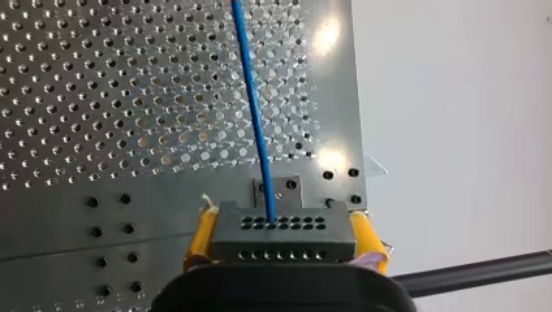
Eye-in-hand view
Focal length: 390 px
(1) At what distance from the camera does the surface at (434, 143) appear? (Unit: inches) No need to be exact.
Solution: Maybe 19 in.
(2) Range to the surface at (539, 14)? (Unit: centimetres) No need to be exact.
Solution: Roughly 48 cm.
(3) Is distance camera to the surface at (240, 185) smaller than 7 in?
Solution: No.
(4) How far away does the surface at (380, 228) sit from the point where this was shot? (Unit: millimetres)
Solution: I'd estimate 474 mm.
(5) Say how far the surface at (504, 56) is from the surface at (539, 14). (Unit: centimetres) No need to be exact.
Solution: I get 7 cm.
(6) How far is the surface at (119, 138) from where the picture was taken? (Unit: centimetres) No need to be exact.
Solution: Roughly 39 cm.
